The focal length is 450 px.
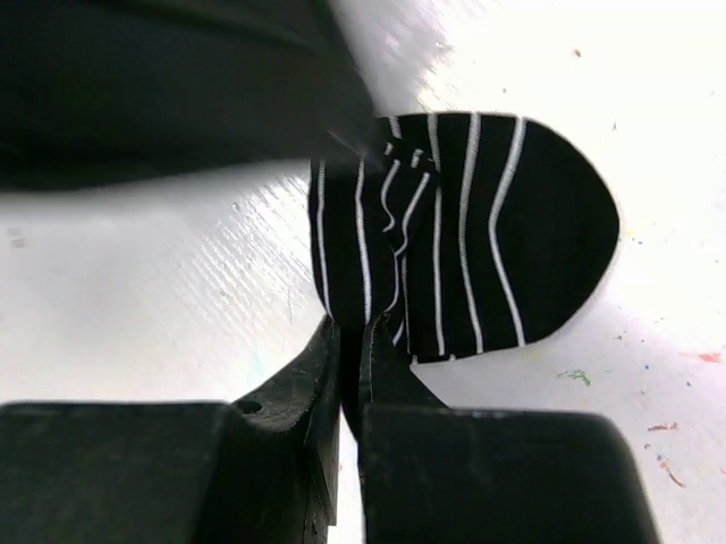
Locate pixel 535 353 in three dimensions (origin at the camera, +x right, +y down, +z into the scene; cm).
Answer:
(5.5, 2.8, 14.9)

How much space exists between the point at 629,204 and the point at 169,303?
167 mm

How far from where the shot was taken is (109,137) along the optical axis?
6.3 centimetres

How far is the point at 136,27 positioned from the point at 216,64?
0.01 meters

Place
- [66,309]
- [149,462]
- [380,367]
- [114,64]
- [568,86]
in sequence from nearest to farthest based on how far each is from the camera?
[149,462] < [114,64] < [380,367] < [568,86] < [66,309]

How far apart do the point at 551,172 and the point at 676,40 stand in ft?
0.16

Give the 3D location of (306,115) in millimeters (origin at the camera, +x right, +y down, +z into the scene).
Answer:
(-13, -30, 85)

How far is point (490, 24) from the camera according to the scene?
0.14 metres

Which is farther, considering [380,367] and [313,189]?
[313,189]

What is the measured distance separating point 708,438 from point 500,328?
0.245 feet

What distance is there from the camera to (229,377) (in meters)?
0.17

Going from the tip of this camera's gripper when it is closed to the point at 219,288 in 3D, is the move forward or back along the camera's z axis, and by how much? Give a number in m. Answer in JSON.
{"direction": "forward", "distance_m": 0.021}

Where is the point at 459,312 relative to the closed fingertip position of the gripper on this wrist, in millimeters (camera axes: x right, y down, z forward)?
(35, -4, 0)

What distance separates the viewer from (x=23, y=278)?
0.19 m

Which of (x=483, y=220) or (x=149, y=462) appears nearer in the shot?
(x=149, y=462)

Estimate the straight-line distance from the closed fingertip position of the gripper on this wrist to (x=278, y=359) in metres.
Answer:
0.04

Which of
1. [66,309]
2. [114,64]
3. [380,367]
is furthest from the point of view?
[66,309]

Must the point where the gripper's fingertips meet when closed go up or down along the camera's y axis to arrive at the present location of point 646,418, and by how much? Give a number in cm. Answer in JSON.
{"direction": "down", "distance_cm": 3.1}

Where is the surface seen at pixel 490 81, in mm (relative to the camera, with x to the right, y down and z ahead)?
(37, -59, 140)

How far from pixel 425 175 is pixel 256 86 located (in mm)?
76

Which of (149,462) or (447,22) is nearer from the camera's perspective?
(149,462)

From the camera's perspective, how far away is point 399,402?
7.9 centimetres

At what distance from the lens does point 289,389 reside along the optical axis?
0.09 m

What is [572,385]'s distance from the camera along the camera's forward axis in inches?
5.85

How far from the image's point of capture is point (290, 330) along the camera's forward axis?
6.56 inches

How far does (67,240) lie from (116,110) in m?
0.15

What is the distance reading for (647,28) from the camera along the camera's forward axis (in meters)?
0.13
